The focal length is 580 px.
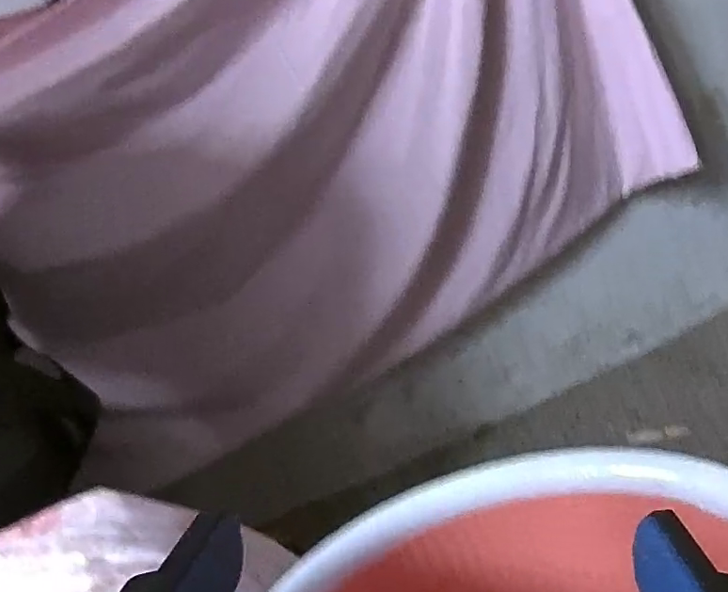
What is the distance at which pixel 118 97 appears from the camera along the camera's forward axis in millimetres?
918

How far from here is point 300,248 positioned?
103.7 cm

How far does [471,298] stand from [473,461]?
0.333 metres

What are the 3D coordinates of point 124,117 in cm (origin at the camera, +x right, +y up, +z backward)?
(-42.8, 32.3, -93.6)

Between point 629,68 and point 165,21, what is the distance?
88.1cm

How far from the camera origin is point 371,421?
1.163 metres

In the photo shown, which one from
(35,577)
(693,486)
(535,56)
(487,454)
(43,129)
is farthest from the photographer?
(487,454)

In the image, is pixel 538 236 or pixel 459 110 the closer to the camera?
pixel 459 110

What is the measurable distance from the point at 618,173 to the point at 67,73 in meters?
1.087

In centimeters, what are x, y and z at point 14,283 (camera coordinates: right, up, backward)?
(-63.8, 3.8, -91.6)

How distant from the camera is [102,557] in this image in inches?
11.43

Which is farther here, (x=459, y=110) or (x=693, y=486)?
(x=459, y=110)

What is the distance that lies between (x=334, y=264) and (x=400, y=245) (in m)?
0.123

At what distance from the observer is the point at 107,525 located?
33.3 centimetres

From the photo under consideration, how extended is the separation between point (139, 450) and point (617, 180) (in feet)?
3.622

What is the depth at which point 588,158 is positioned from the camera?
1087 millimetres

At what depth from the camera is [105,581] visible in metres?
0.270

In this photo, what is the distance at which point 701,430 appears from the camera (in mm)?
930

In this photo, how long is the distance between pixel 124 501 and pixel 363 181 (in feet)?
2.516

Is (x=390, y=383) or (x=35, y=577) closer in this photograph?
(x=35, y=577)

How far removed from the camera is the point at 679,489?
245 mm

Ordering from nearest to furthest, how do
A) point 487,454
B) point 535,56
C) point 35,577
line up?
point 35,577, point 535,56, point 487,454

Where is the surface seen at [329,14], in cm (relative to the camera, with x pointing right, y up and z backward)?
(-7.2, 50.6, -95.4)
